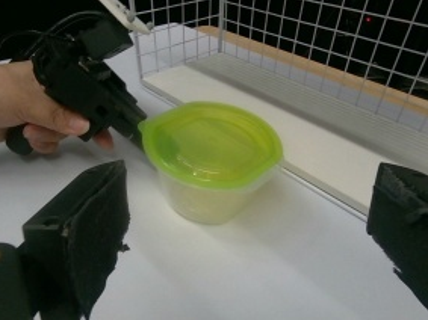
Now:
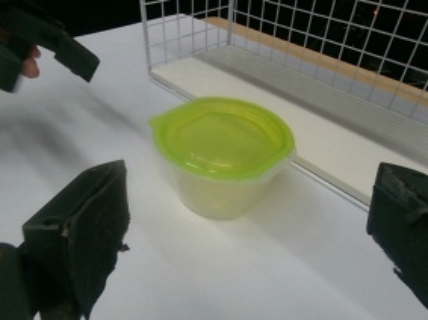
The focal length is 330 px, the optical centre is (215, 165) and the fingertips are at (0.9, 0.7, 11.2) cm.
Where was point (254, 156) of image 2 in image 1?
[244, 163]
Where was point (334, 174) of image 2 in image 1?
[323, 179]
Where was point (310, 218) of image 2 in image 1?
[299, 223]
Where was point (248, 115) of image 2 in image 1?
[237, 121]
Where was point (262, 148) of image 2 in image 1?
[251, 154]
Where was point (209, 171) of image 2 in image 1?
[198, 177]
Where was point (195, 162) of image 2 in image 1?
[183, 167]
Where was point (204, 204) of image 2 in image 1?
[193, 209]
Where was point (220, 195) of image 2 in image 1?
[208, 200]
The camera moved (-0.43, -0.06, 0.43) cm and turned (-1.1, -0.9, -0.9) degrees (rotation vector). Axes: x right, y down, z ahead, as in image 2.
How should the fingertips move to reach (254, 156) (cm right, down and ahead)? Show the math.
Match in image 1: (244, 163)
Lens distortion: small
Corrected for the turn = (244, 163) rotated by (1.1, 0.9, 0.9) degrees = (249, 157)
Disparity in x = 249 - 254 = -5 px, too small to triangulate
Estimated depth ≈ 24.2 cm
Right of the camera = (x - centre x) · depth / focal length = (254 - 215) · 24.2 / 330 = 2.9 cm
Down from the camera = (y - centre y) · depth / focal length = (156 - 165) · 24.2 / 330 = -0.7 cm
From the fingertips = (right, down, depth) - fingertips = (2.9, -0.7, 24.2) - (0.9, 0.7, 11.2) = (2.0, -1.4, 13.0) cm
Between the fingers? no
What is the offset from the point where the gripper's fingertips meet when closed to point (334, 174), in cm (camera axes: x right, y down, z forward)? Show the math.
Match in image 1: (323, 179)
Lens distortion: small
Corrected for the turn = (323, 179) rotated by (1.1, 0.9, 0.9) degrees = (329, 174)
Disparity in x = 329 - 334 = -5 px, too small to triangulate
Estimated depth ≈ 29.7 cm
Right of the camera = (x - centre x) · depth / focal length = (334 - 215) · 29.7 / 330 = 10.7 cm
Down from the camera = (y - centre y) · depth / focal length = (174 - 165) · 29.7 / 330 = 0.8 cm
From the fingertips = (right, down, depth) - fingertips = (10.7, 0.8, 29.7) - (0.9, 0.7, 11.2) = (9.8, 0.1, 18.5) cm
Between the fingers? no
